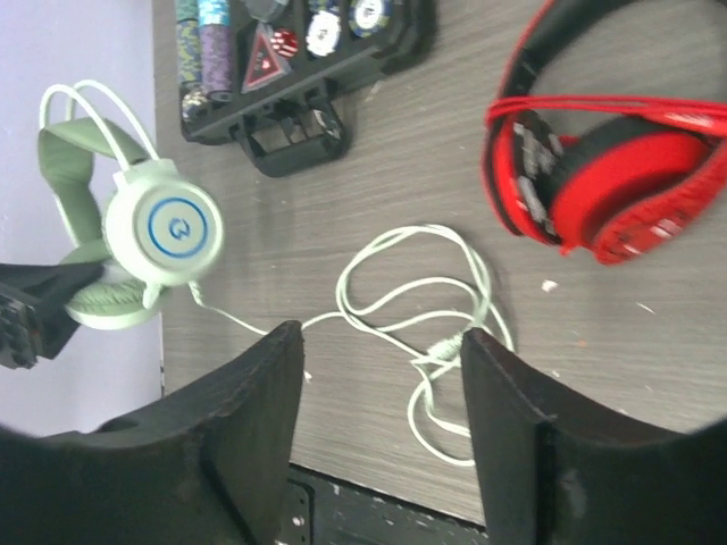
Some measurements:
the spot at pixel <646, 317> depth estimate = 12 inches
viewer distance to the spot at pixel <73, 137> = 18 inches
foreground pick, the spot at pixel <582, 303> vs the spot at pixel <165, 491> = The spot at pixel <165, 491>
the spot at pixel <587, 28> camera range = 13 inches
